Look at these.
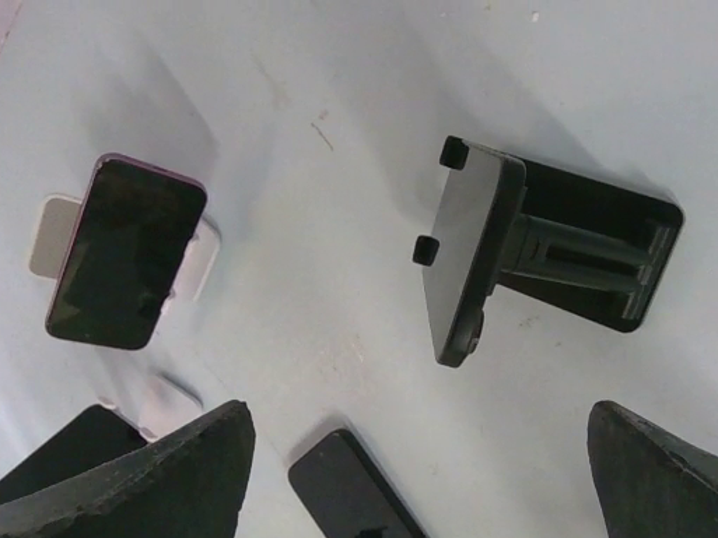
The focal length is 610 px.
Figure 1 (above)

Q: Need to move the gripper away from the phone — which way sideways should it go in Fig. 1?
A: right
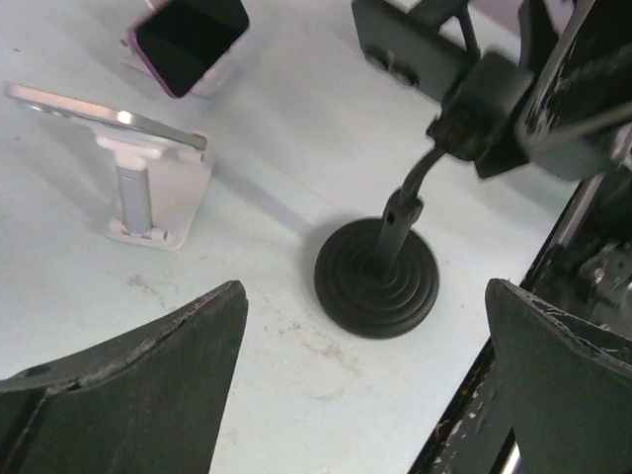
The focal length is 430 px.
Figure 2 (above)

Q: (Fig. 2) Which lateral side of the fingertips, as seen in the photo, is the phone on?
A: left
